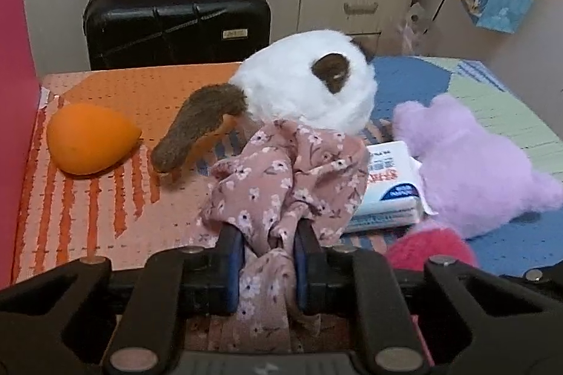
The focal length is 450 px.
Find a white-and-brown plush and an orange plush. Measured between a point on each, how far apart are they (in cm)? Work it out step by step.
White-and-brown plush: pixel (316, 78), depth ≈ 22.1 cm
Orange plush: pixel (88, 139), depth ≈ 22.8 cm
Offset across the image ≈ 12.3 cm
Depth offset = 22.8 − 22.1 = 0.7 cm
Total distance = √(offset across the image² + depth offset²) = √(12.3² + 0.7²) = 12.3 cm
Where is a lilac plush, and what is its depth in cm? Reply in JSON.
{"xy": [477, 177], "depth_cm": 21.1}
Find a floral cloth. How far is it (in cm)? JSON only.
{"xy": [293, 172], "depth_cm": 15.7}
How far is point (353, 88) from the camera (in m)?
0.23
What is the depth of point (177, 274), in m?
0.09
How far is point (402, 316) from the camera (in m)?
0.07
